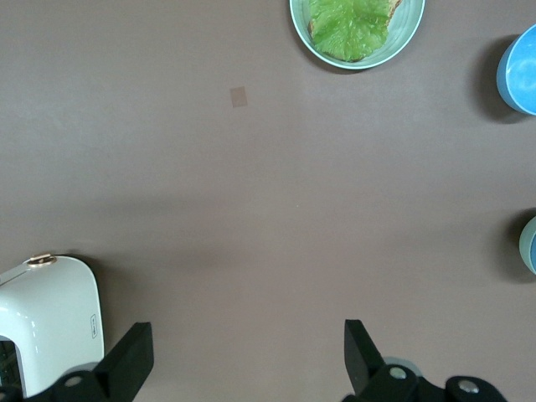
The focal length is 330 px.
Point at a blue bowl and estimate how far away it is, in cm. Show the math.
Location: (516, 71)
Opposite edges: (516, 38), (516, 110)
Size in the image = 110 - 38 = 72 px
Physical size ≈ 10.0 cm
Distance from the camera = focal length * physical size / size in the image = 330 * 10.0 / 72 = 45.8 cm
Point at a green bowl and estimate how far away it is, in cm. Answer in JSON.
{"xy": [404, 23], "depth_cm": 48.9}
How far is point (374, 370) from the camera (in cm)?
11.2
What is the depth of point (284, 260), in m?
0.569
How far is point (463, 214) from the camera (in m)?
0.555
